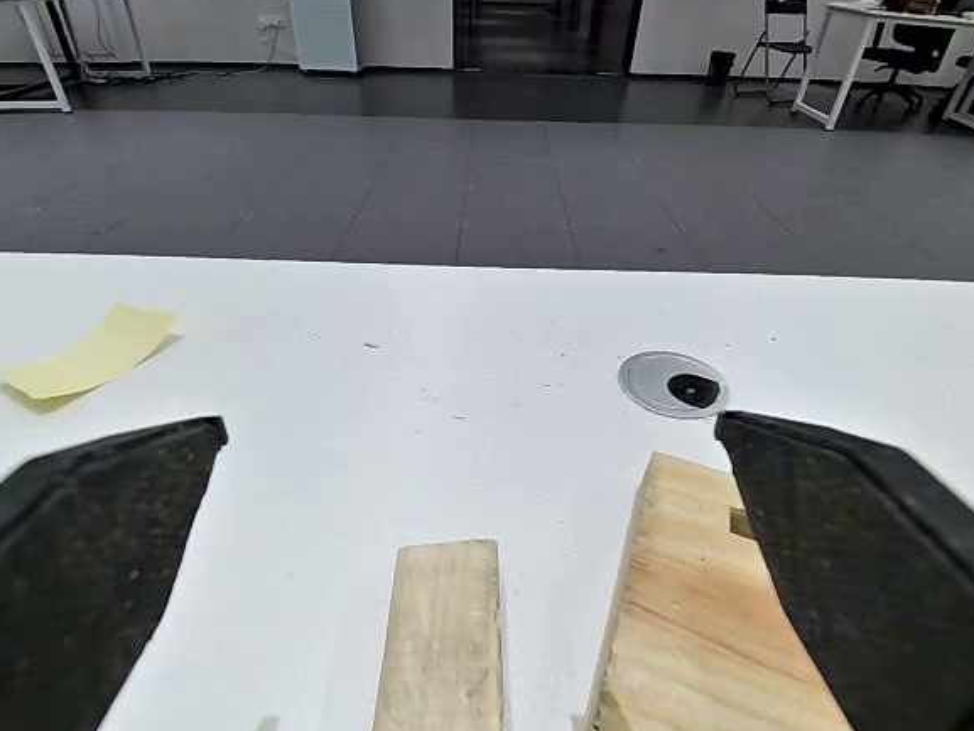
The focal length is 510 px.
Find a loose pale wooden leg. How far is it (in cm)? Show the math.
Position in the image: (439, 669)
Edge pixels: (382, 671), (502, 671)
Apparent size = 502 - 382 = 120 px
Physical size: about 3.7 cm
Distance = focal length * physical size / apparent size = 510 * 3.7 / 120 = 15.7 cm
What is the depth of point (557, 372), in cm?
30.9
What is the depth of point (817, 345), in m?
0.34
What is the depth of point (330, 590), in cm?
19.5
